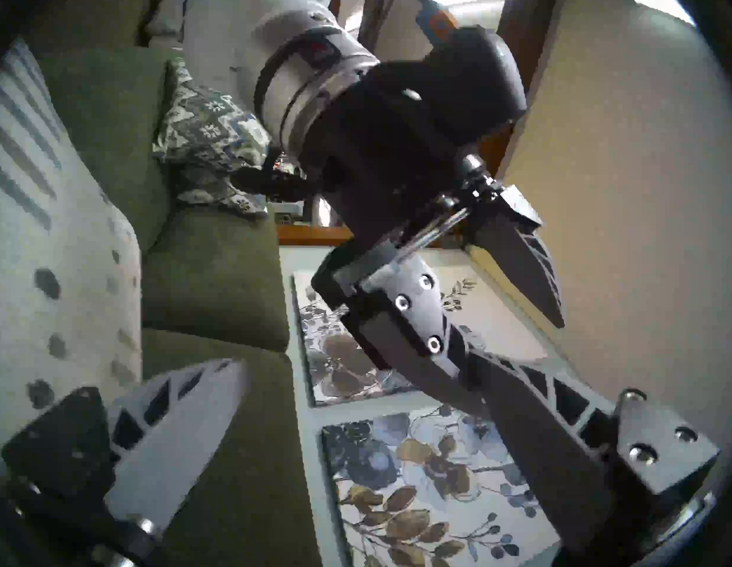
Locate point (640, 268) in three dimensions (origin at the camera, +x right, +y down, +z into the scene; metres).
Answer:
(1.274, -0.066, 1.137)

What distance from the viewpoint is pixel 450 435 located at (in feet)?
3.302

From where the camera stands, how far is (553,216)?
1.581 metres

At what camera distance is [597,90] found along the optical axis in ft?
4.013

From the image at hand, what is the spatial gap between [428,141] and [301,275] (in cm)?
154.0

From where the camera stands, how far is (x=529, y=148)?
1706 millimetres

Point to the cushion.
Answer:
(48, 276)

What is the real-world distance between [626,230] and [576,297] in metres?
0.436

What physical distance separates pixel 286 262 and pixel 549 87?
194.5cm

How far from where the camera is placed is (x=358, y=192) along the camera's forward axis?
116 mm

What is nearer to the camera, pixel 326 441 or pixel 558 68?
pixel 326 441

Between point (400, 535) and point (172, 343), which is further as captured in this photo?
point (400, 535)

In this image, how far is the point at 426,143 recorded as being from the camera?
4.25 inches

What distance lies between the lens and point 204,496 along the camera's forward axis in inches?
16.33

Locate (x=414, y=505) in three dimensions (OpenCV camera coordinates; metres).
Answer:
(0.149, 0.678, 0.801)

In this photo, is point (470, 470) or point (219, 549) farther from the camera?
point (470, 470)

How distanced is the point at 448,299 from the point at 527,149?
1116 mm

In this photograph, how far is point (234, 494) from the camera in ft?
1.464
